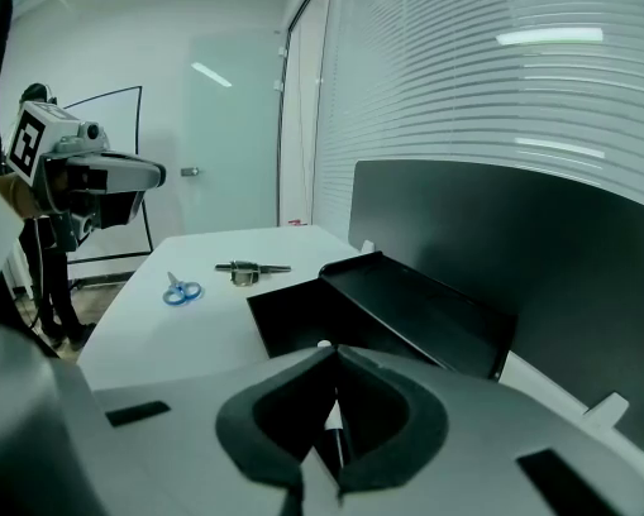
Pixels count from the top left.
Estimate depth: the spot at (402, 119). Report lengths in meters.

Maybe 0.347 m.

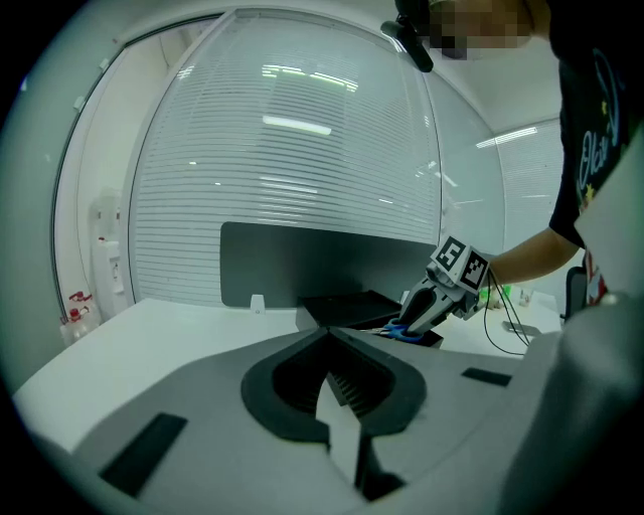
Estimate depth: the spot at (410, 195). Report lengths in meters.

Maybe 0.547 m.

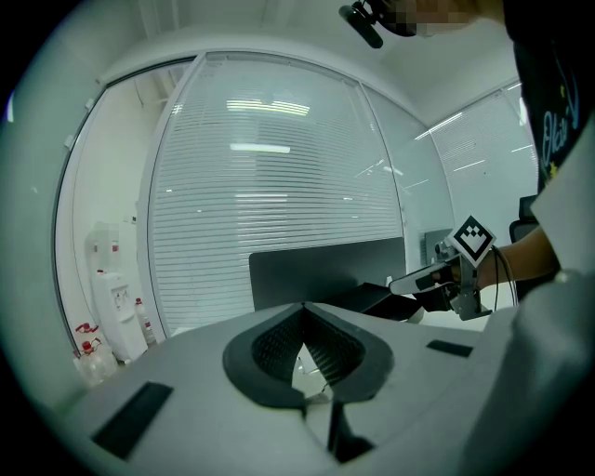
Estimate depth: the spot at (205, 121). Report lengths in meters.

Maybe 0.440 m.

